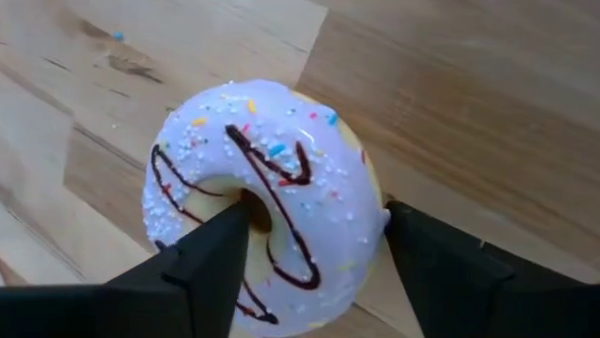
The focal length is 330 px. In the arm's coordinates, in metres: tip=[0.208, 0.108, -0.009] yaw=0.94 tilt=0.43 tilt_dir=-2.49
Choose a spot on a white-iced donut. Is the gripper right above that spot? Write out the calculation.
White-iced donut: at (266, 203)
Spot straight below the gripper: (321, 214)
Error right in the picture ≈ -0.007 m
Error up in the picture ≈ 0.012 m
Picture right, in the arm's axes = (cos(yaw), sin(yaw)) = (cos(0.94), sin(0.94)) = (0.590, 0.808)
Picture up, in the arm's axes = (-sin(yaw), cos(yaw)) = (-0.808, 0.590)
Move = error right × picture right + error up × picture up = -0.007 × (0.590, 0.808) + 0.012 × (-0.808, 0.590) = (-0.014, 0.001) m
Target = tip + move = (0.208, 0.108) + (-0.014, 0.001) = (0.194, 0.109) m
Length of the move = √((-0.014)² + 0.001²) = 0.014 m
Lined up (within 0.02 m)? 0.014 < 0.02, so yes
